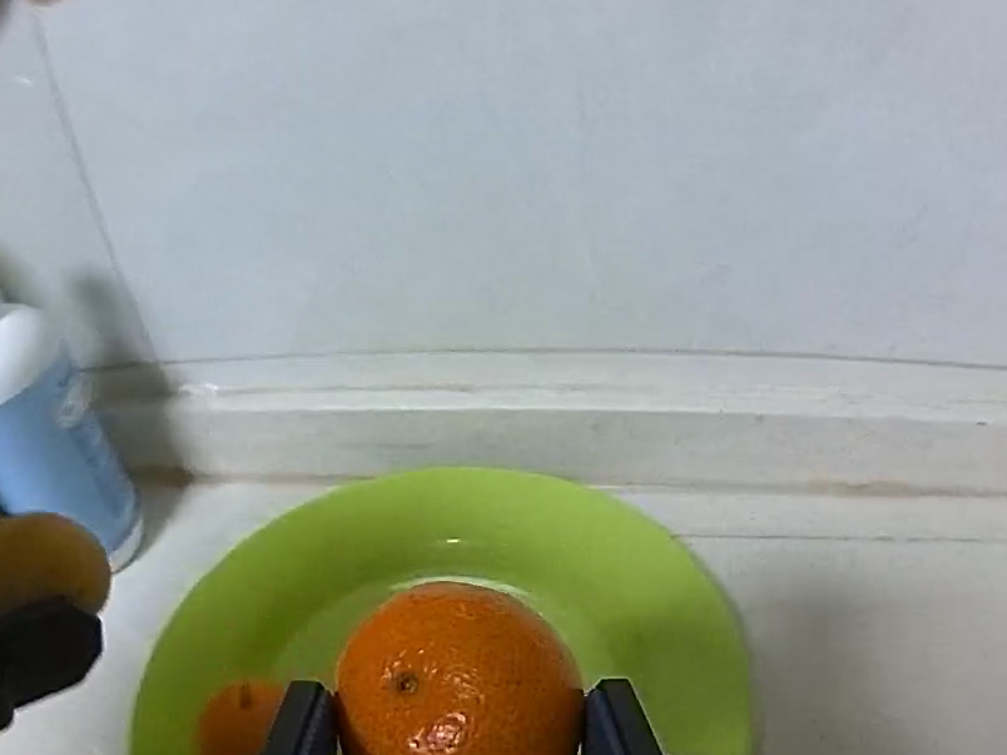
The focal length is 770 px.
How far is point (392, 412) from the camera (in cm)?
34.1
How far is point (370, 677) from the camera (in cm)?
11.5
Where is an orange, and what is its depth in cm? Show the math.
Position in the image: (457, 690)
Edges: (338, 708), (583, 708)
Span in pixels = 583 − 338 = 245 px
True span ≈ 3.8 cm
Depth = focal length × true span / span in pixels = 770 × 3.8 / 245 = 11.9 cm
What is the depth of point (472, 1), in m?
0.225
